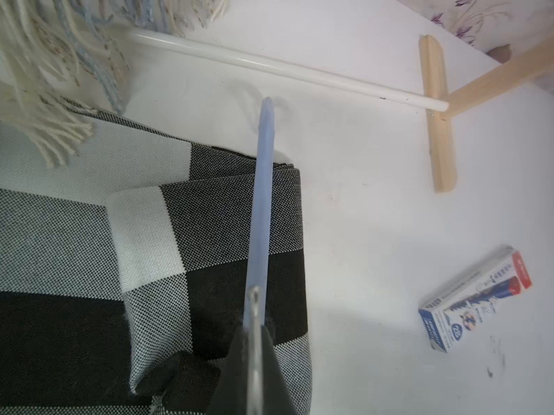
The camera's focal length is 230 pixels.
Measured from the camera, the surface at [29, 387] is 6 in away.
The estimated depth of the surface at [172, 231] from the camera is 7 in.
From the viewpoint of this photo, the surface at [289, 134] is 11 in away.
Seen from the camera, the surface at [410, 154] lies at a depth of 13 in.
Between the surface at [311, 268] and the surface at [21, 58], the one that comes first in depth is the surface at [21, 58].
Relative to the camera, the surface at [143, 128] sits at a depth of 8 in.
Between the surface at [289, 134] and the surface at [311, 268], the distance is 6 in.
